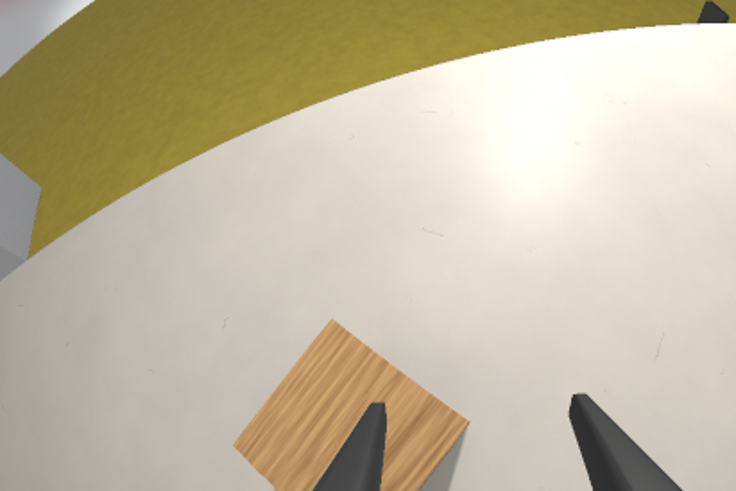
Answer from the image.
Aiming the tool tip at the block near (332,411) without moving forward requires 1.7 inches to the left and 0.9 inches down.
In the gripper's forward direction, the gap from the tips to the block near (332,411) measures 0.9 inches.
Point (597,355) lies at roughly 7.0 inches from the camera.
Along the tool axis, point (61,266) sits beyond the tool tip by 5.4 inches.
